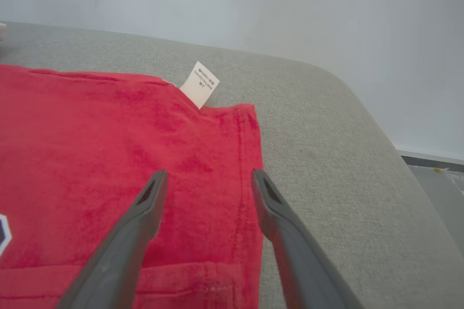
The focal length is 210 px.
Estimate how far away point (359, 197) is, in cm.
16.8
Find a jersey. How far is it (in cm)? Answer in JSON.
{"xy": [70, 129], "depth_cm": 15.3}
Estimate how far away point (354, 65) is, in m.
0.469
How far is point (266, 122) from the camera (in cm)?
20.5
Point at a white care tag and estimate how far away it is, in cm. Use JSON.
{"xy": [200, 84], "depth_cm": 17.4}
